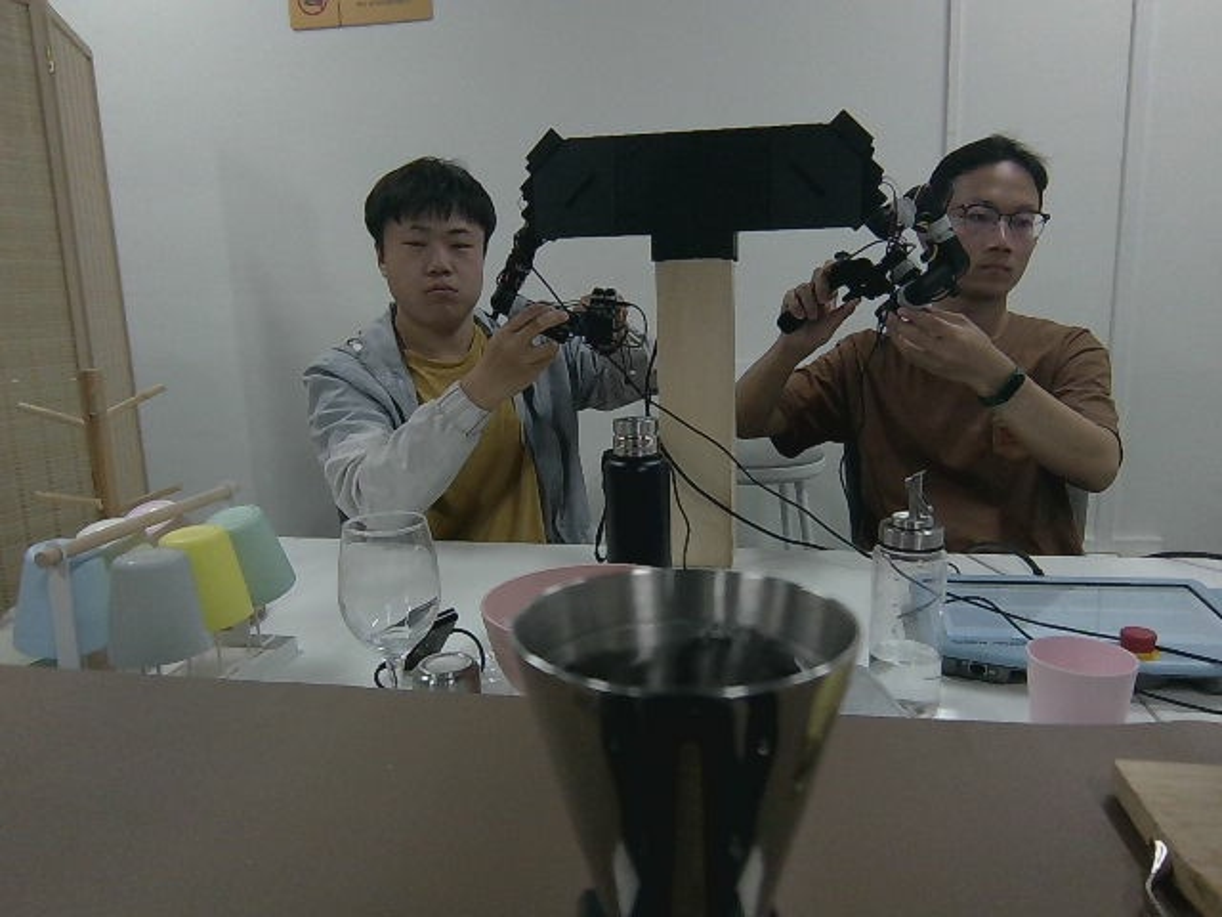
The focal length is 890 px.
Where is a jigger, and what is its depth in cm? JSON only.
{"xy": [684, 717], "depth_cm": 11.9}
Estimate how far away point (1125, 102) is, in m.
2.11
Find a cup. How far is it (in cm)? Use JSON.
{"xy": [1079, 677], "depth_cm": 62.9}
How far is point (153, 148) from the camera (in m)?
2.47
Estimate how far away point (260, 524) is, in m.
0.84
